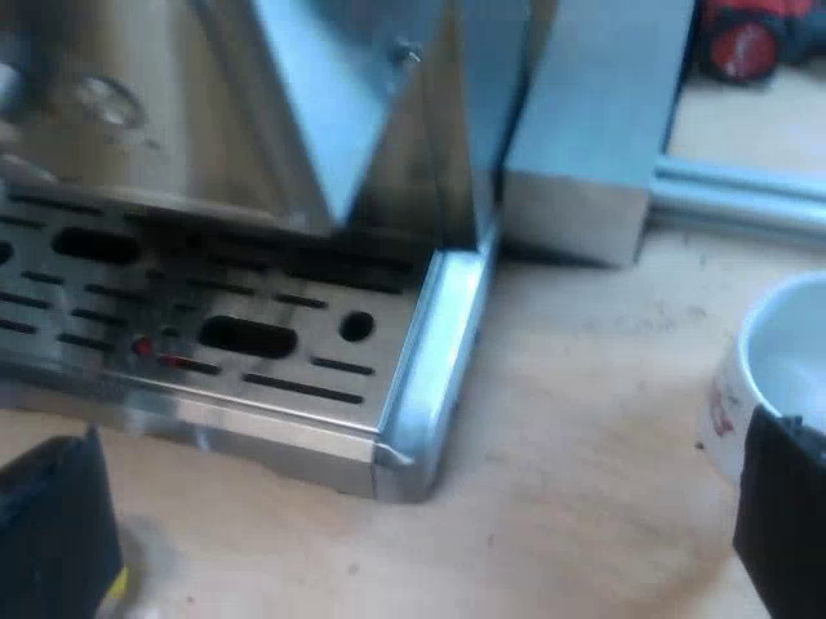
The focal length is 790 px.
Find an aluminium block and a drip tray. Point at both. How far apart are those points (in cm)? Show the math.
Aluminium block: at (587, 130), depth ≈ 42.9 cm
Drip tray: at (207, 353), depth ≈ 41.6 cm
Difference in the image plane ≈ 23.6 cm
Depth difference = 42.9 - 41.6 = 1.3 cm
Straight-line distance = √(difference in the image plane² + depth difference²) = √(23.6² + 1.3²) = 23.6 cm
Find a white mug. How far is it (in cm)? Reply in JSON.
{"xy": [773, 361], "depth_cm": 41.5}
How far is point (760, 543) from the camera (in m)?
0.098
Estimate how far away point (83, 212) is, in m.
0.473
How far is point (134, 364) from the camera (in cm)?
42.0
